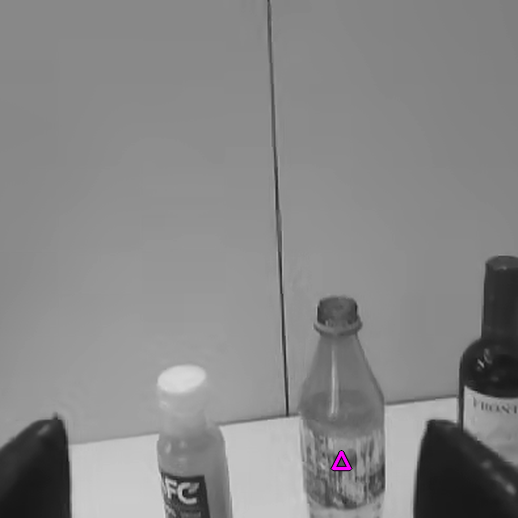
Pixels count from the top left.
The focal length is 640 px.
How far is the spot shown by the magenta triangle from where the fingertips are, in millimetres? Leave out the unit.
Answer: 352
